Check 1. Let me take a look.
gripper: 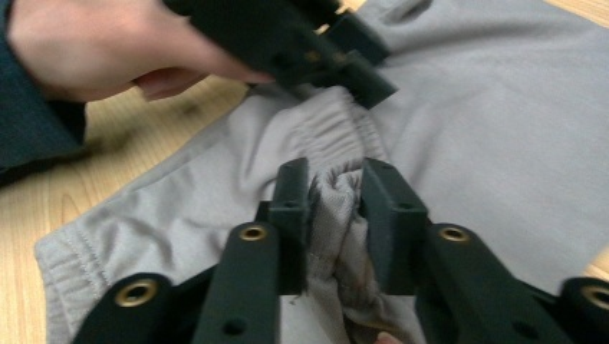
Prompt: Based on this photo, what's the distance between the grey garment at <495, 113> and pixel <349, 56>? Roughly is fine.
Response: 10 cm

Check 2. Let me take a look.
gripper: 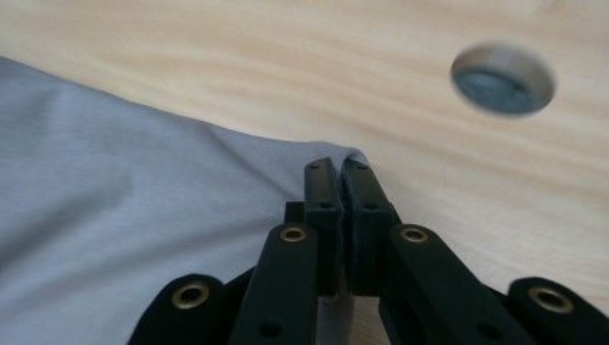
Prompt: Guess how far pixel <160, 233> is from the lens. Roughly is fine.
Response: 12 cm

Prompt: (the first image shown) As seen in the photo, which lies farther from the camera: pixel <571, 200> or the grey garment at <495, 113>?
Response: the grey garment at <495, 113>

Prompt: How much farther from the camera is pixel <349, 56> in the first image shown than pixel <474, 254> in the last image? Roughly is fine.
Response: 3 cm

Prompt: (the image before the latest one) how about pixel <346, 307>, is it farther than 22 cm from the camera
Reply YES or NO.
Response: NO

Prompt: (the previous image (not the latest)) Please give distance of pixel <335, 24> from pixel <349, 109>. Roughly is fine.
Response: 6 cm

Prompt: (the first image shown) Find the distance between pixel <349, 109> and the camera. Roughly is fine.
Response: 15 cm

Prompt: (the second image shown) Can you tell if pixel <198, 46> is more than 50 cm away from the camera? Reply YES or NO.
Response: NO

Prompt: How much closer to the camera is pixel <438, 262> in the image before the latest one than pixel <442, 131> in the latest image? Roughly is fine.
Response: 9 cm

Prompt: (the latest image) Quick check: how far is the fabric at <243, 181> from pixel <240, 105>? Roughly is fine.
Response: 6 cm

